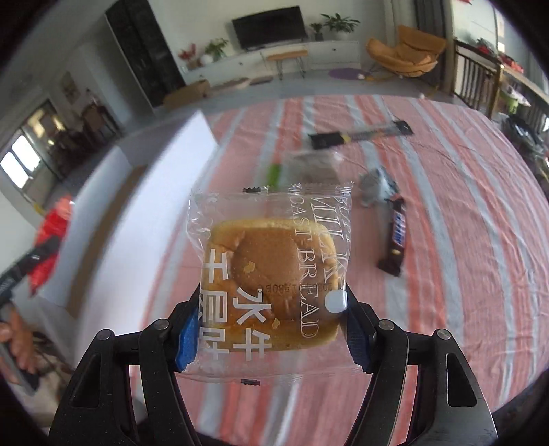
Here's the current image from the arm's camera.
distance camera the striped tablecloth located at (446, 223) -> 21.5 cm
What's the camera's distance to the point at (151, 246)? -> 28.4 cm
From this vantage point, how far off is the point at (435, 296)? -> 17.4 cm
Depth-wise, which is further back, the point at (296, 94) or the point at (172, 224)? -> The point at (296, 94)
What distance is there between the striped tablecloth located at (446, 223) and the point at (398, 89)? -> 198.6 cm
Work out how far the point at (398, 89) is from the camera's viewpoint. -> 140.0 cm
Length of the straight line joining the point at (435, 296) and the point at (151, 246)? -> 38.6 cm
